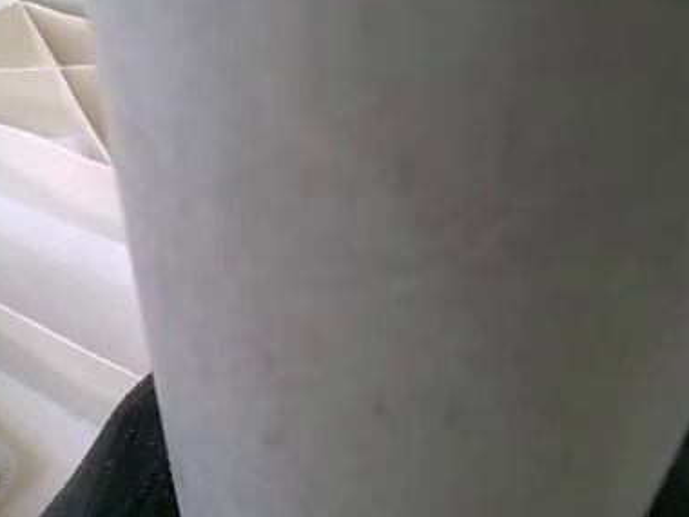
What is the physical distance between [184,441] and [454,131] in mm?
31

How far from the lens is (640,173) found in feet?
0.141

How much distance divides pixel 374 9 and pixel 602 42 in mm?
12

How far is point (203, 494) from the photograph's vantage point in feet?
0.180

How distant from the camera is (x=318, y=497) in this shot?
0.050 m

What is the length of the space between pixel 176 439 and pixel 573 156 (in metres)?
0.035

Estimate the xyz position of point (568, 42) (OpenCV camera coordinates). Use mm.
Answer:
(11, -11, 38)

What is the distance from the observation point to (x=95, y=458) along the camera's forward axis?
66mm

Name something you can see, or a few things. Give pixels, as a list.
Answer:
- leg [445, 213]

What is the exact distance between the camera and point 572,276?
0.152ft

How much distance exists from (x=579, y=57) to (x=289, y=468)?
0.103 ft

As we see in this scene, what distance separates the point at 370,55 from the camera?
0.039 metres

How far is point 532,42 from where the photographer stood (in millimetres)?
38

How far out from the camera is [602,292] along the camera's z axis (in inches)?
1.88

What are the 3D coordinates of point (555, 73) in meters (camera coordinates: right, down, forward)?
(0.011, -0.010, 0.039)
